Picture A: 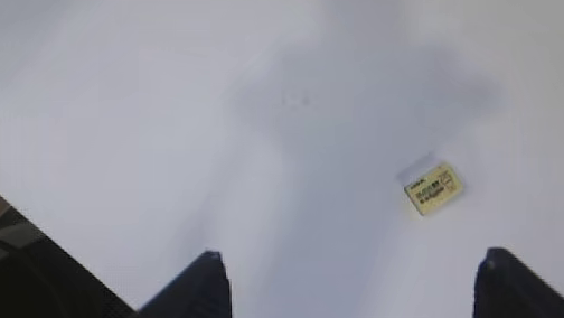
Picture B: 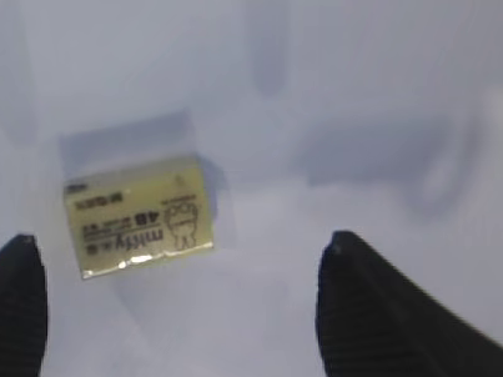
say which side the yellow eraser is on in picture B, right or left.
left
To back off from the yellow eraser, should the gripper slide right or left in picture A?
left
